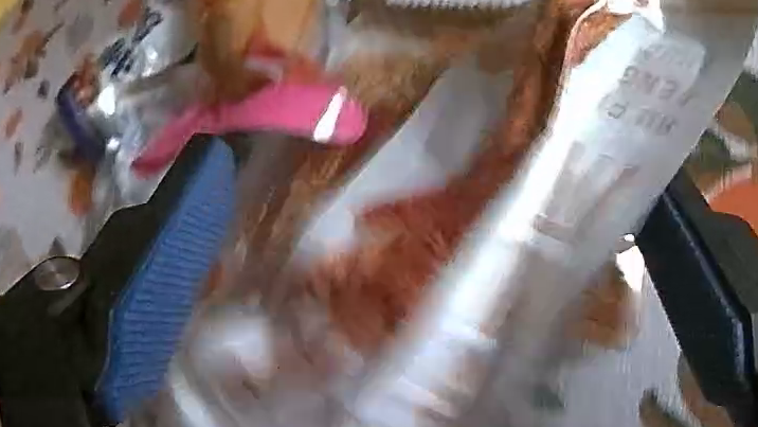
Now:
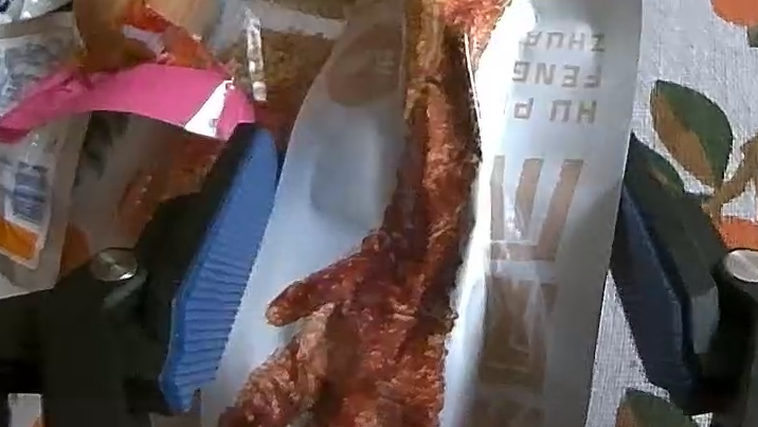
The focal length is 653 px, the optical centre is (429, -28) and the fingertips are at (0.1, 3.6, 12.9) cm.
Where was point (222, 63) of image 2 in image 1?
[335, 81]
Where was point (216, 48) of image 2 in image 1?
[328, 69]
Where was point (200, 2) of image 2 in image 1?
[309, 32]
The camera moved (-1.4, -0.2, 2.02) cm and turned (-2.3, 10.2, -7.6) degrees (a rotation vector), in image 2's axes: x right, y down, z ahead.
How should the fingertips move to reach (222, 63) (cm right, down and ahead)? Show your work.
Same point in image 1: (335, 81)
Lens distortion: too large to triangulate
Depth by eye ≈ 13.8 cm
Right of the camera ≈ -4.6 cm
Down from the camera ≈ 2.0 cm
Offset = (right, down, depth) - fingertips = (-4.6, 2.0, 13.8) - (0.1, 3.6, 12.9) = (-4.7, -1.6, 0.9) cm
Between the fingers? maybe
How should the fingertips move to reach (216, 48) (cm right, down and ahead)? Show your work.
Same point in image 1: (328, 69)
Lens distortion: too large to triangulate
Depth by eye ≈ 14.1 cm
Right of the camera ≈ -4.8 cm
Down from the camera ≈ 1.7 cm
Offset = (right, down, depth) - fingertips = (-4.8, 1.7, 14.1) - (0.1, 3.6, 12.9) = (-4.9, -1.9, 1.2) cm
Between the fingers? no
